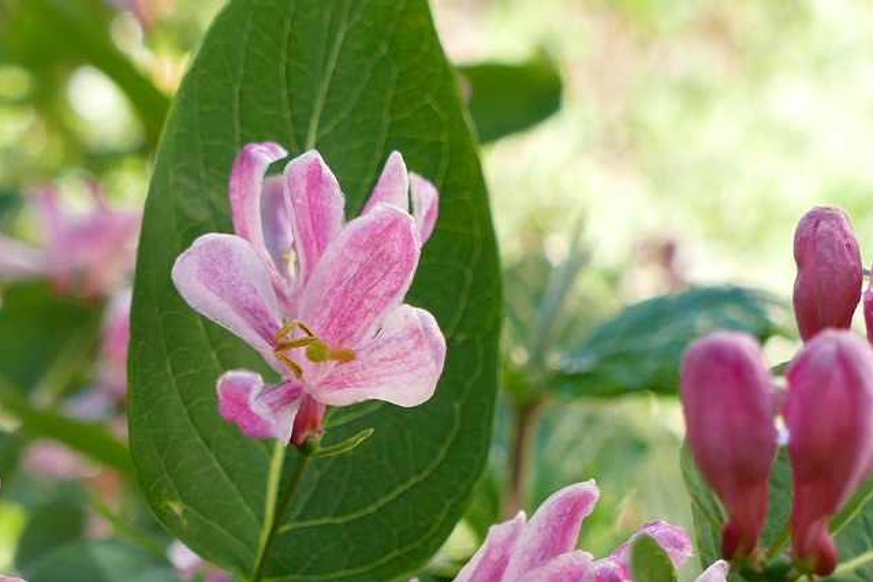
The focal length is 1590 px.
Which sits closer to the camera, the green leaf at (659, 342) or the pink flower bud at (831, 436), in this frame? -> the pink flower bud
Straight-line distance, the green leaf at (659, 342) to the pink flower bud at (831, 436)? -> 7.3 centimeters
